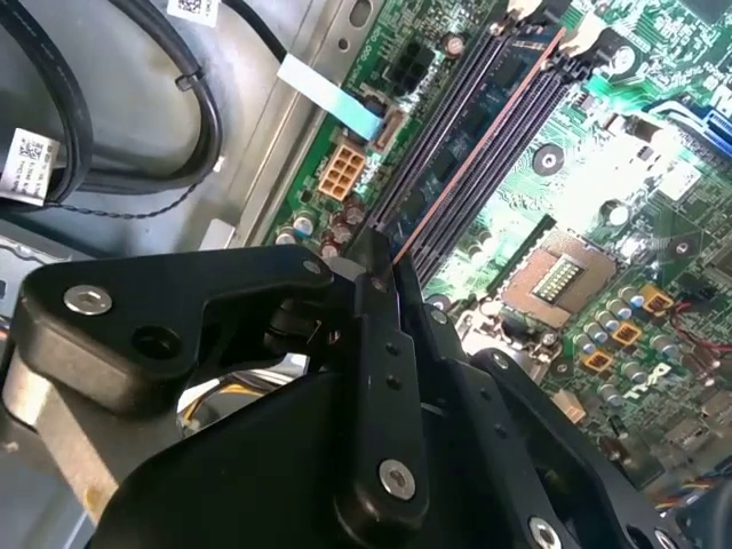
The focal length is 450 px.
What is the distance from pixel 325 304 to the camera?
0.356 feet

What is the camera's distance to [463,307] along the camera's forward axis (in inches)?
7.92

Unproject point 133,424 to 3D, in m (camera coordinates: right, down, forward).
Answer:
(-0.034, 0.022, 0.065)

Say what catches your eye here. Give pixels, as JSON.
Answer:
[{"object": "ram", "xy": [479, 149]}]

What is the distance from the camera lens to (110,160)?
0.589ft

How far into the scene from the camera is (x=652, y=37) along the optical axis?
0.495 feet

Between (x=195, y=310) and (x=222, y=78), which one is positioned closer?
(x=195, y=310)

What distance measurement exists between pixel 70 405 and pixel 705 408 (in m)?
0.28

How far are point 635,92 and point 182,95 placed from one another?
0.543 feet

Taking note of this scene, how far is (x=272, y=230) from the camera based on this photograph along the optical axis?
0.18 m

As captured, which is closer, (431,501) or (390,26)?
(431,501)

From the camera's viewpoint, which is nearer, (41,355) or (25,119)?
(41,355)

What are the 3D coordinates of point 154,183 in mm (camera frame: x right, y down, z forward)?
(-81, -35, 174)

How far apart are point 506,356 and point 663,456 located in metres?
0.19

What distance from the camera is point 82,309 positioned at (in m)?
0.07

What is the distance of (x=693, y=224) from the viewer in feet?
0.61

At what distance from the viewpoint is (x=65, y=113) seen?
143 mm

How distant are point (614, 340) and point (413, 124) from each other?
5.53 inches
